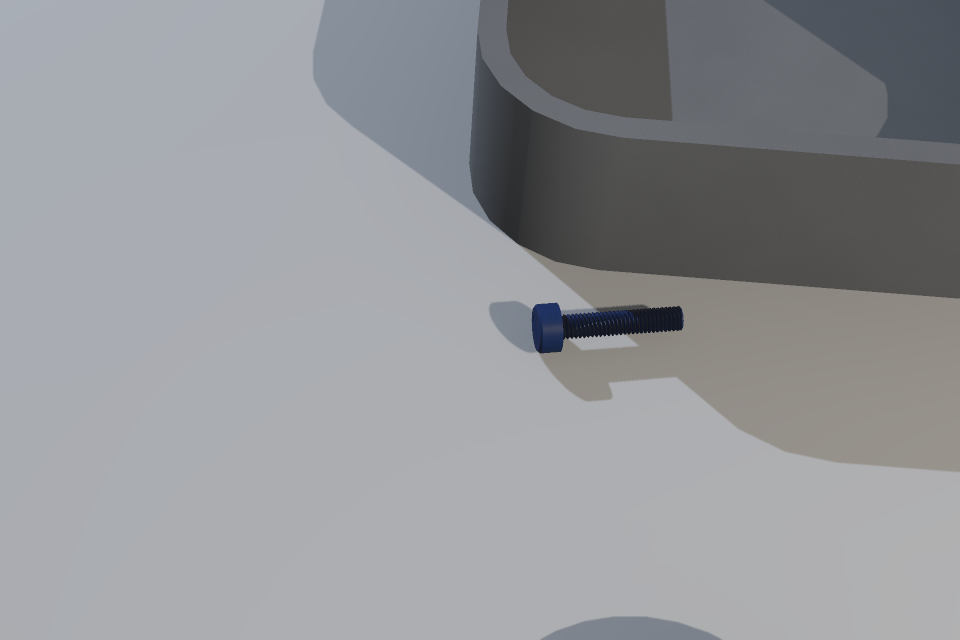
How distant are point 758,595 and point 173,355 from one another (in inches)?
5.43

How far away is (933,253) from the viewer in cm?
28.7

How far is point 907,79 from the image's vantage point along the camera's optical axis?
347 millimetres

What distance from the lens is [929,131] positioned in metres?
0.33

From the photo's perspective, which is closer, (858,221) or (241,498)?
(241,498)

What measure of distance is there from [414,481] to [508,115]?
0.281 ft

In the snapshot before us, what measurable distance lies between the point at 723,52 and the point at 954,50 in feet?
0.23

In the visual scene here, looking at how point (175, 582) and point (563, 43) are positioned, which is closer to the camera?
point (175, 582)

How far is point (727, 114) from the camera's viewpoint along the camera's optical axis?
1.093 ft

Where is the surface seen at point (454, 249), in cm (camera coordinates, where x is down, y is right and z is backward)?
(-1.7, -0.6, -30.0)

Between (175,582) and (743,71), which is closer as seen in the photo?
(175,582)

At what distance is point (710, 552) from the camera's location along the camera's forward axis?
251 millimetres

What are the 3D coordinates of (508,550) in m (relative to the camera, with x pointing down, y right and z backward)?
(0.047, 0.006, -0.249)

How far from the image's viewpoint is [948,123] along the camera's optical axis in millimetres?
336

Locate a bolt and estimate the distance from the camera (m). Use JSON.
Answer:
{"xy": [598, 324], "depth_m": 0.278}

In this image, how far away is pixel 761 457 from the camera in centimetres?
26.6

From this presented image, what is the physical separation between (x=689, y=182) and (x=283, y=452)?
10.8 cm

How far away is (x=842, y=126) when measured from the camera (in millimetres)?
332
